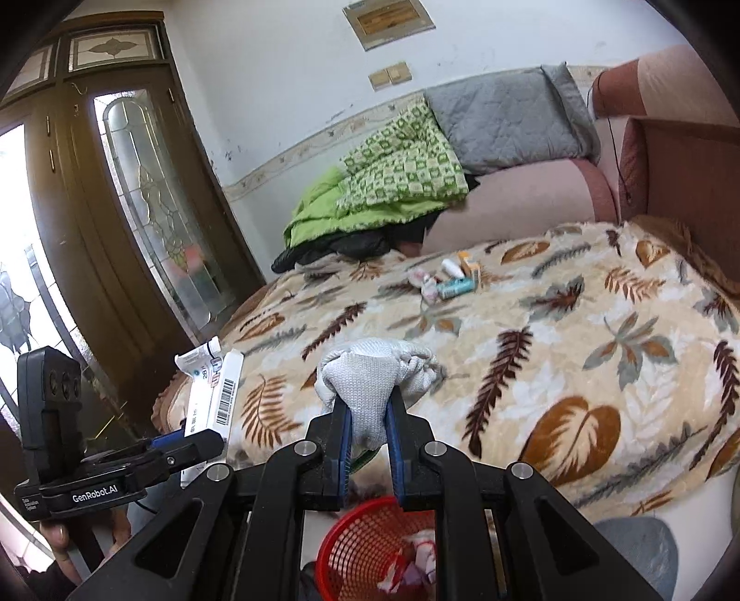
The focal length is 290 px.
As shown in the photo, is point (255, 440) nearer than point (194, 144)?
Yes

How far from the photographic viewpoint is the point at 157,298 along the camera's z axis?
0.984 meters

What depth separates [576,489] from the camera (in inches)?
8.82

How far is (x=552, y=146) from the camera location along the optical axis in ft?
2.239

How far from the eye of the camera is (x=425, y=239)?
35.68 inches

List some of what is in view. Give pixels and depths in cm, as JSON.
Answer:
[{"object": "red basket", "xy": [370, 546], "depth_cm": 35.8}, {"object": "bed", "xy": [578, 370], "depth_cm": 29.1}, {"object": "white glove", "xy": [370, 393], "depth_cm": 11.2}]

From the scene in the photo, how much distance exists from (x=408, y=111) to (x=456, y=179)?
408 mm

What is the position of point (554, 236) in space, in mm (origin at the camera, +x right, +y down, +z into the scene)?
(539, -236, 653)

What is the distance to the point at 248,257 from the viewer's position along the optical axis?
1464mm

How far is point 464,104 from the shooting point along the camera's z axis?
0.724 meters

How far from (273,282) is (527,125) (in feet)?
3.699

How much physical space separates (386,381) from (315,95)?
137.8 centimetres

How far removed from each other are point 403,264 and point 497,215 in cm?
34.3

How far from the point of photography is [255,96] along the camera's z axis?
1043 mm

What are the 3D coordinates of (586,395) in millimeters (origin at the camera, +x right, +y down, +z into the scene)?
(267, 93, 258)

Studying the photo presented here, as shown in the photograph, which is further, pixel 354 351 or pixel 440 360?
pixel 440 360

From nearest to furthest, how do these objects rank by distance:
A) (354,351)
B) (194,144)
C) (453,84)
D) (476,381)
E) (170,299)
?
(354,351)
(476,381)
(453,84)
(170,299)
(194,144)

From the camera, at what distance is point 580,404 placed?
0.254 meters
